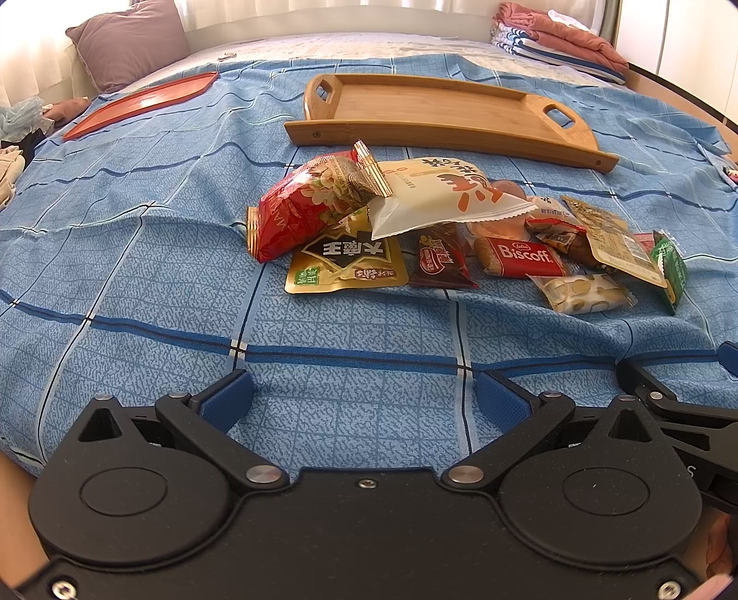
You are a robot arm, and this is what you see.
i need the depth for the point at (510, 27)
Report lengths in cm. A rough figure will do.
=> 111
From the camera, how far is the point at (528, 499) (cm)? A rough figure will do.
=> 5
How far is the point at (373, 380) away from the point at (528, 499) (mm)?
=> 102
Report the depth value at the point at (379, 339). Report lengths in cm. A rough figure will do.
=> 16
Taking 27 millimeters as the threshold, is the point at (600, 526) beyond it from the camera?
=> Yes
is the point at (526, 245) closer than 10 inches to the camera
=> Yes
